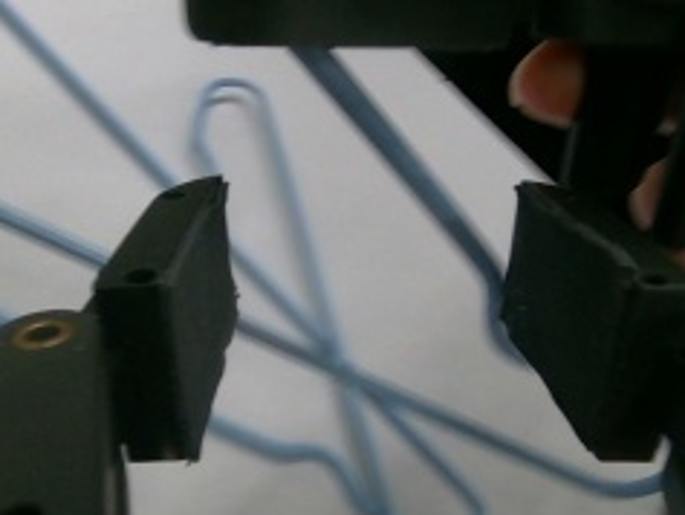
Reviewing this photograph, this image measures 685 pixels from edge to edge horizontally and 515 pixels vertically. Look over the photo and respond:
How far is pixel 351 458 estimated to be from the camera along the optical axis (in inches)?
9.01

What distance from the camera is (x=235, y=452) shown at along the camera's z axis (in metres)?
0.207

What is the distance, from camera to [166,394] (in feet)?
0.273

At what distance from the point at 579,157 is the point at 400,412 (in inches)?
6.32

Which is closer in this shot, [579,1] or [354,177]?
[579,1]

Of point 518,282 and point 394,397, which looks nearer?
point 518,282

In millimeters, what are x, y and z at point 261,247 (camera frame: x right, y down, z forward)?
(-34, -4, 267)

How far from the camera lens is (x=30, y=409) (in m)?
0.063

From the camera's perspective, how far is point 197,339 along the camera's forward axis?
9.0 centimetres

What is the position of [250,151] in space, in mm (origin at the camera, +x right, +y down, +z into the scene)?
(-44, -49, 298)

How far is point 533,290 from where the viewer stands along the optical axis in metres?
0.104

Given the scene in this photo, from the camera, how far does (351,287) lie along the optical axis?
279mm

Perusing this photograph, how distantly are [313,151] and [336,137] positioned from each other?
0.074 feet

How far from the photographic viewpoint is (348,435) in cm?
23.4

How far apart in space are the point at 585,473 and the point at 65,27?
31.2 centimetres

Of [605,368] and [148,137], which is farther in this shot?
[148,137]

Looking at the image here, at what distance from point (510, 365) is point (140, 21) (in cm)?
24.7

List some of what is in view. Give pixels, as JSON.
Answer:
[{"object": "crossed wires", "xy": [330, 363]}]
